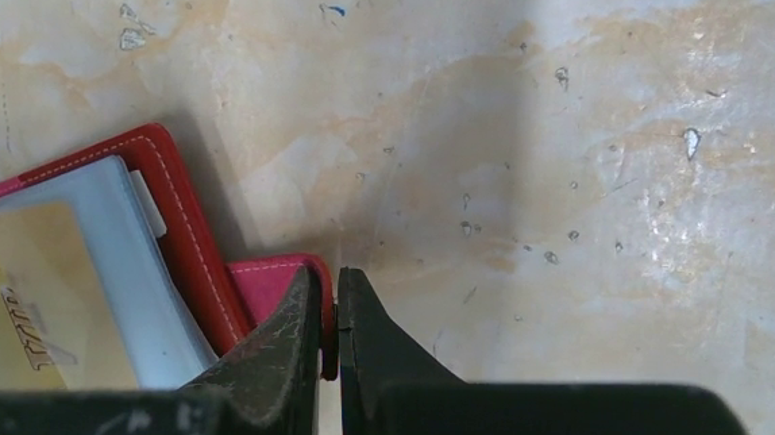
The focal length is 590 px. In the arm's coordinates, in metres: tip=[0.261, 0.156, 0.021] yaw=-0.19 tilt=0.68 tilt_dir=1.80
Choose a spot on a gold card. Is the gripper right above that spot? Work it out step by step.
Gold card: at (8, 268)
Going straight down, the gripper lands at: (347, 265)
Error right in the image ~ -0.099 m
Error up in the image ~ -0.007 m
Image right, in the arm's axes = (cos(yaw), sin(yaw)) = (cos(-0.19), sin(-0.19)) = (0.982, -0.189)
Image up, in the arm's axes = (-sin(yaw), cos(yaw)) = (0.189, 0.982)
Move = error right * image right + error up * image up = -0.099 * (0.982, -0.189) + (-0.007) * (0.189, 0.982) = (-0.099, 0.012) m
New position = tip + move = (0.261, 0.156) + (-0.099, 0.012) = (0.162, 0.168) m
Length of the move = sqrt((-0.099)**2 + 0.012**2) = 0.100 m
Lined up (within 0.02 m)? 0.100 >= 0.02, so no
